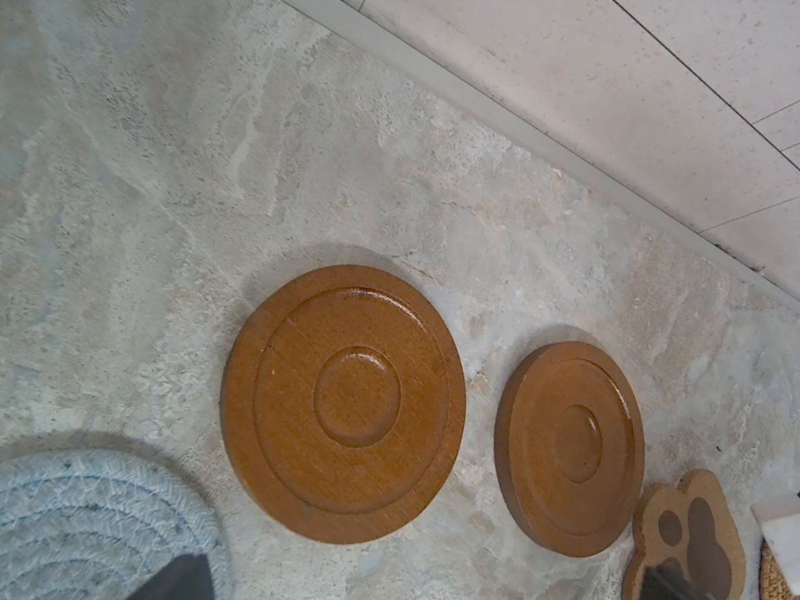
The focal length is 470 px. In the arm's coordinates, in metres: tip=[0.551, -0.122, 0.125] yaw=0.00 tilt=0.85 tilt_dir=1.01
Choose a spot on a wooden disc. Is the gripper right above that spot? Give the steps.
Wooden disc: at (345, 395)
Where the gripper would land: (280, 507)
Gap right in the picture: about 0.025 m
Gap up in the picture: about 0.040 m
Picture right, in the arm's axes = (cos(yaw), sin(yaw)) = (cos(0.00), sin(0.00)) = (1.000, 0.000)
Picture up, in the arm's axes = (-sin(yaw), cos(yaw)) = (0.000, 1.000)
Move = gap right * picture right + gap up * picture up = 0.025 * (1.000, 0.000) + 0.040 * (0.000, 1.000) = (0.025, 0.040) m
New position = tip + move = (0.551, -0.122) + (0.025, 0.040) = (0.576, -0.082) m
Length of the move = sqrt(0.025^2 + 0.040^2) = 0.047 m
Lined up (within 0.02 m)? 0.047 >= 0.02, so no
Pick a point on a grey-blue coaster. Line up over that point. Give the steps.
Grey-blue coaster: at (25, 549)
Where the gripper would land: (280, 507)
Gap right in the picture: about -0.077 m
Gap up in the picture: about -0.006 m
Picture right, in the arm's axes = (cos(yaw), sin(yaw)) = (cos(0.00), sin(0.00)) = (1.000, 0.000)
Picture up, in the arm's axes = (-sin(yaw), cos(yaw)) = (0.000, 1.000)
Move = gap right * picture right + gap up * picture up = -0.077 * (1.000, 0.000) + (-0.006) * (0.000, 1.000) = (-0.077, -0.006) m
New position = tip + move = (0.551, -0.122) + (-0.077, -0.006) = (0.474, -0.128) m
Length of the move = sqrt((-0.077)^2 + (-0.006)^2) = 0.077 m
Lined up before moving (within 0.02 m)? 0.077 >= 0.02, so no
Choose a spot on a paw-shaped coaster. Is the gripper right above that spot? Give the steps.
Paw-shaped coaster: at (687, 534)
Where the gripper would land: (280, 507)
Gap right in the picture: about 0.268 m
Gap up in the picture: about -0.040 m
Picture right, in the arm's axes = (cos(yaw), sin(yaw)) = (cos(0.00), sin(0.00)) = (1.000, 0.000)
Picture up, in the arm's axes = (-sin(yaw), cos(yaw)) = (0.000, 1.000)
Move = gap right * picture right + gap up * picture up = 0.268 * (1.000, 0.000) + (-0.040) * (0.000, 1.000) = (0.268, -0.040) m
New position = tip + move = (0.551, -0.122) + (0.268, -0.040) = (0.819, -0.162) m
Length of the move = sqrt(0.268^2 + (-0.040)^2) = 0.271 m
Lined up (within 0.02 m)? 0.271 >= 0.02, so no
